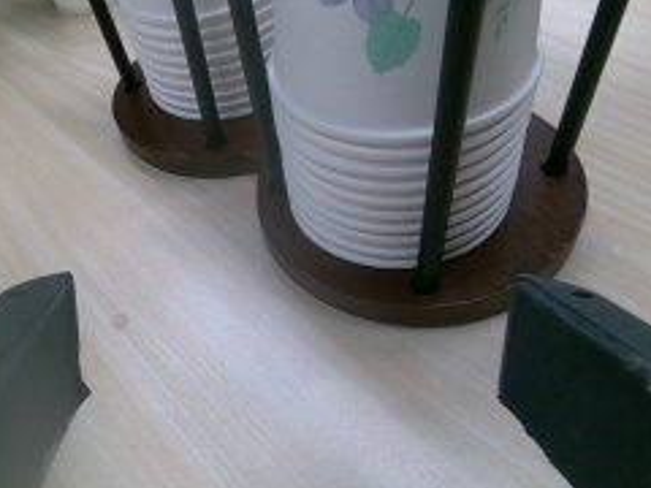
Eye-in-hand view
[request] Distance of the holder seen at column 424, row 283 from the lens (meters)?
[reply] 0.175
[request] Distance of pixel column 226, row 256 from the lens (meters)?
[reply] 0.209
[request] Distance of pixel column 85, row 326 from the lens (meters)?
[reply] 0.193
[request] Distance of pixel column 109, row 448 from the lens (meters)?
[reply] 0.164
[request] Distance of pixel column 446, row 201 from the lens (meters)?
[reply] 0.152
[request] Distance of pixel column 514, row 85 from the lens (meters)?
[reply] 0.150
